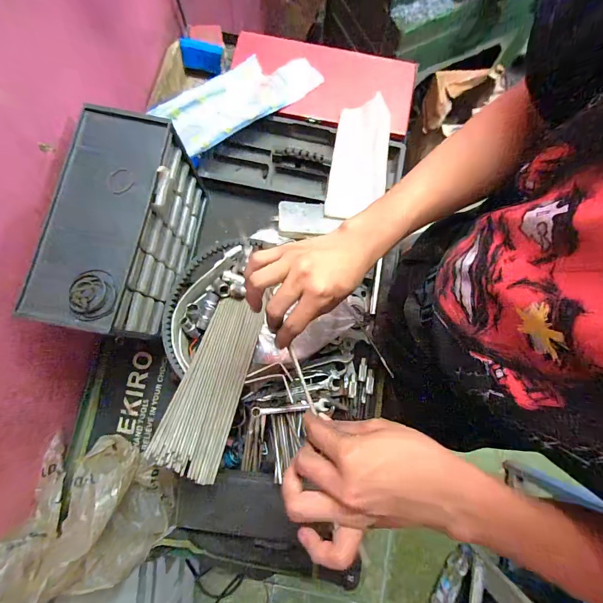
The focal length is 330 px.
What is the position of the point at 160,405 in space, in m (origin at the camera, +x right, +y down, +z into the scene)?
(-0.248, 0.185, 0.571)

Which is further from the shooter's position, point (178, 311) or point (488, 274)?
point (178, 311)

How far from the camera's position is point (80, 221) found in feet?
1.370

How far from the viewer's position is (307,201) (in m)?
0.627

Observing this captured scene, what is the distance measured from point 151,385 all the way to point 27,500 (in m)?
0.224

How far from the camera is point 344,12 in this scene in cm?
109.1

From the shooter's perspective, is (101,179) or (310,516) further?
(101,179)

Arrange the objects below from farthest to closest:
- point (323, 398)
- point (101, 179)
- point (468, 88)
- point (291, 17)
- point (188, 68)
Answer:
point (291, 17) > point (468, 88) > point (188, 68) > point (323, 398) > point (101, 179)

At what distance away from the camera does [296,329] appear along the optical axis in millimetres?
330

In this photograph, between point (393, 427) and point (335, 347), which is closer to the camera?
point (393, 427)

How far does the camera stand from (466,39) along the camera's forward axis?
1.107 meters

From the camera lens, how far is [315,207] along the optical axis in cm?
61.7

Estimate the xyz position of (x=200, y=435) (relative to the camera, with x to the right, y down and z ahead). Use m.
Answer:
(-0.141, 0.188, 0.452)

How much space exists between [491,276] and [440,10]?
1113mm

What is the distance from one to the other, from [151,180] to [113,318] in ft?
0.621

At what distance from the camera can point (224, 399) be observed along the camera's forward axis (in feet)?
1.587

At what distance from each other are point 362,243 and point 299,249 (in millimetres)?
72

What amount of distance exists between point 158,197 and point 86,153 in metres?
0.107

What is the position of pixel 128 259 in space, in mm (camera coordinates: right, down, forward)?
(-224, -54, 424)

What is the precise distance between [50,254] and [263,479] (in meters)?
0.445

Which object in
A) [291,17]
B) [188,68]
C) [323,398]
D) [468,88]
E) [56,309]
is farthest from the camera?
[291,17]

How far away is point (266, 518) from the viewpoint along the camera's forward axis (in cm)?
48.8

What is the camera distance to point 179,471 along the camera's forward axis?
16.65 inches
